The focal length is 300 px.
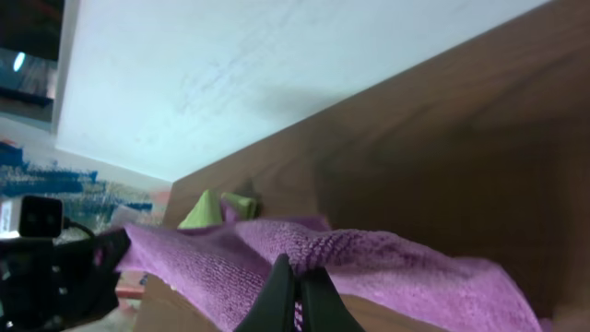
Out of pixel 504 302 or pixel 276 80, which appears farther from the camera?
pixel 276 80

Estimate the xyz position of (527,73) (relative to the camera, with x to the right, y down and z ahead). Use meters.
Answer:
(0.213, -0.083, 0.268)

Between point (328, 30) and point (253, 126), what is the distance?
291 millimetres

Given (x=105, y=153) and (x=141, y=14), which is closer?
(x=141, y=14)

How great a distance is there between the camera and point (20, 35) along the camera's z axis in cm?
77.6

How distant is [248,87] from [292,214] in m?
0.231

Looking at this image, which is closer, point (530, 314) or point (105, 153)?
point (530, 314)

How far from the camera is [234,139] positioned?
0.697m

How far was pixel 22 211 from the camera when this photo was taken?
27.4cm

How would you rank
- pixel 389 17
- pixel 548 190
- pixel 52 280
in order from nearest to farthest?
pixel 548 190
pixel 52 280
pixel 389 17

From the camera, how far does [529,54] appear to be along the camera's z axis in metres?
0.272

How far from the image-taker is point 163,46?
1.542 ft

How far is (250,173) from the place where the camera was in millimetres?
615

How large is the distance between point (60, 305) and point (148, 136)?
2.048 feet

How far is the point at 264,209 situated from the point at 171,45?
308 millimetres

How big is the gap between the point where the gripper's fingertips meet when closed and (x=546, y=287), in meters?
0.223

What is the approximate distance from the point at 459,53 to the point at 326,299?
35.5 cm

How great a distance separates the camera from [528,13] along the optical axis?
0.286 m

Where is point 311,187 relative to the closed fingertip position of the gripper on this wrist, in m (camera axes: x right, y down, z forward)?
(0.028, -0.001, 0.355)

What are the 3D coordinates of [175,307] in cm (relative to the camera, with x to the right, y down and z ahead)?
(-26.7, 32.6, 67.9)

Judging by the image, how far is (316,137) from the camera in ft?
1.581

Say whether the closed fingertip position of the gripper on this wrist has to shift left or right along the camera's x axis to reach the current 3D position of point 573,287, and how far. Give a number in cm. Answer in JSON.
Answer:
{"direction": "right", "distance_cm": 19.2}

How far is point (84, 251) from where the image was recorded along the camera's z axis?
263 mm

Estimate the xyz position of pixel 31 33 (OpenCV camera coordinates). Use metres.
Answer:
(-0.687, -0.346, 0.782)

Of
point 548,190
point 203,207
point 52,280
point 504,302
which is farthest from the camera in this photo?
point 203,207

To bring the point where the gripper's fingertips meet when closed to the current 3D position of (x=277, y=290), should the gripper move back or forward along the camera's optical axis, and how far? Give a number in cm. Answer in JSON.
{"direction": "back", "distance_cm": 2.6}

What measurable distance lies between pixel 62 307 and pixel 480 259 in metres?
0.348
